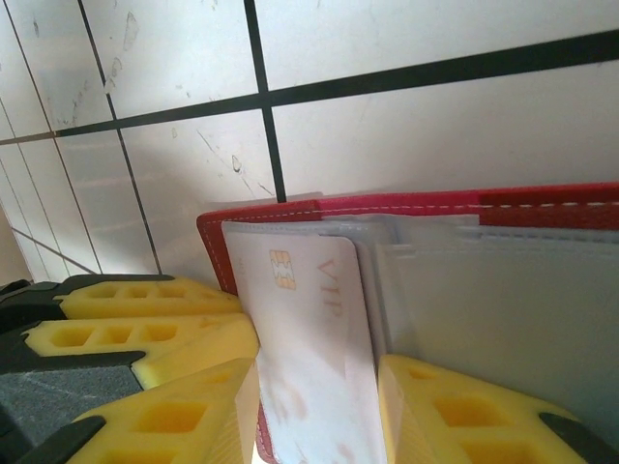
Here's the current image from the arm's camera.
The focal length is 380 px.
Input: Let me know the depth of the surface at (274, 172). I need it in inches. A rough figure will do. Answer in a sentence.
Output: The distance from the camera to the surface at (274, 172) is 4in.
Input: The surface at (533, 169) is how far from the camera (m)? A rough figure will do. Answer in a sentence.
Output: Along the camera's viewing axis, the surface at (533, 169) is 0.06m out.
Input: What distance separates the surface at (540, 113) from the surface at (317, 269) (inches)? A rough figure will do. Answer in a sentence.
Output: The direct distance between the surface at (540, 113) and the surface at (317, 269) works out to 2in.
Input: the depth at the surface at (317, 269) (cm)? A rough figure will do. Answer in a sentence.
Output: Looking through the camera, the surface at (317, 269) is about 10cm away.
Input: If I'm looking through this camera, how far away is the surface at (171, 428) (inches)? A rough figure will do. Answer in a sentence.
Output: The camera sees the surface at (171, 428) at a depth of 3in.
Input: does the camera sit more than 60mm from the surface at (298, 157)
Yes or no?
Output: Yes
